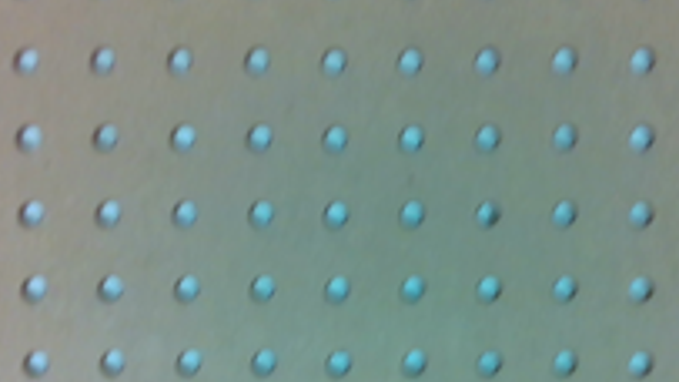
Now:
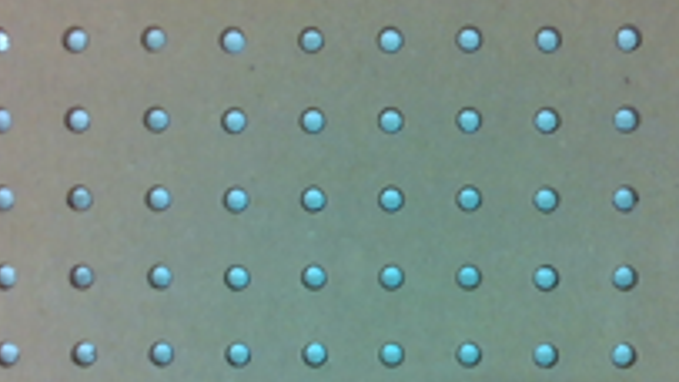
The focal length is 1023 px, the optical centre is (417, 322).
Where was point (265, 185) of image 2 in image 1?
[63, 276]
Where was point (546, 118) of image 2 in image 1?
[336, 213]
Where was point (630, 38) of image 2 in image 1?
[413, 139]
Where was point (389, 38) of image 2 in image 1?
[182, 137]
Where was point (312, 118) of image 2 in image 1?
[108, 212]
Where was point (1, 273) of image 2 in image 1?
out of view
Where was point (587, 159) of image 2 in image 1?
[375, 251]
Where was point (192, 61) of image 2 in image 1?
out of view
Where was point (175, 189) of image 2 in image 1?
out of view
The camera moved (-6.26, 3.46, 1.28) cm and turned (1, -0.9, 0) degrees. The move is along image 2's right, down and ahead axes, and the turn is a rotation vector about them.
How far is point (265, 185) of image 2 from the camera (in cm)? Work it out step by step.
In image 1: (63, 276)
Lens distortion: small
Corrected for the turn = (63, 276) rotated by (-1, 0.9, 0) degrees = (81, 294)
Disparity in x = 81 - 265 = -184 px
Pixels from centre = 81 - 417 = -336 px
Depth = (focal length * move right - pixels from centre * move ahead) / disparity = (1023 * (-6.26) - (-336) * 1.28) / (-184) = (-6403.98 - (-430.08)) / (-184) = -5973.9 / (-184) = 32.5 cm
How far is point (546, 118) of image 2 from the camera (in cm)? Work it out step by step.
In image 1: (336, 213)
Lens distortion: small
Corrected for the turn = (336, 213) rotated by (-1, 0.9, 0) degrees = (352, 231)
Disparity in x = 352 - 546 = -194 px
Pixels from centre = 352 - 417 = -65 px
Depth = (focal length * move right - pixels from centre * move ahead) / disparity = (1023 * (-6.26) - (-65) * 1.28) / (-194) = (-6403.98 - (-83.2)) / (-194) = -6320.78 / (-194) = 32.6 cm
